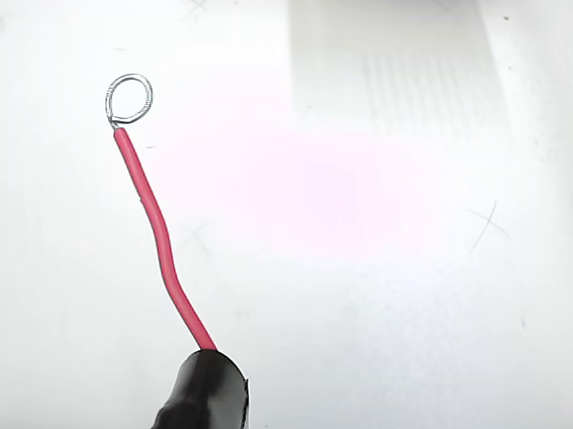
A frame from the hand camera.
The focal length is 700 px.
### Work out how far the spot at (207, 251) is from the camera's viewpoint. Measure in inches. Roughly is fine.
Roughly 10 inches.

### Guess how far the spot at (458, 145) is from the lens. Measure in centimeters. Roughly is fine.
Roughly 27 centimeters.

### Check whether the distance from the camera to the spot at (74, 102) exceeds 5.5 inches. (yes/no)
Yes.

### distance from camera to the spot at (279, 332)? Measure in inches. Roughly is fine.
Roughly 10 inches.

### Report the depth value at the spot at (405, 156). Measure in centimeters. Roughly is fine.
Roughly 27 centimeters.

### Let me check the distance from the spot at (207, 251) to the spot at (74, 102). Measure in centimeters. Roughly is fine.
Roughly 9 centimeters.

